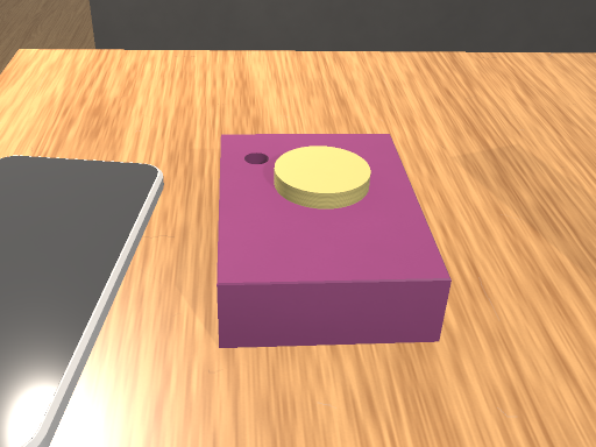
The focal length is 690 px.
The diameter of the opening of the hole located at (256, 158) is 1 cm.
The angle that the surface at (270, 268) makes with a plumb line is 90°.
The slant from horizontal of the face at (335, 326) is 90°.
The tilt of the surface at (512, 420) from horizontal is 0°.
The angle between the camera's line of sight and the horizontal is 34°.
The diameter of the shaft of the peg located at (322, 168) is 4 cm.
